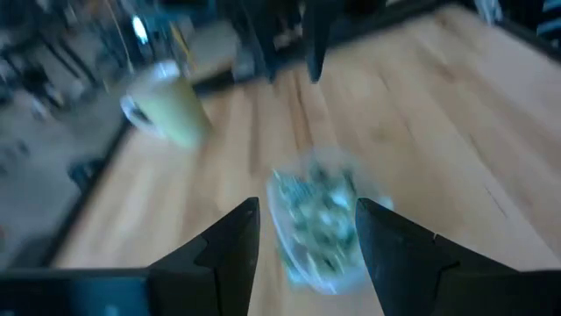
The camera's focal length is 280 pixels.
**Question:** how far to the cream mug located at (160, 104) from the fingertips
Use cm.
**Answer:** Roughly 40.3 cm.

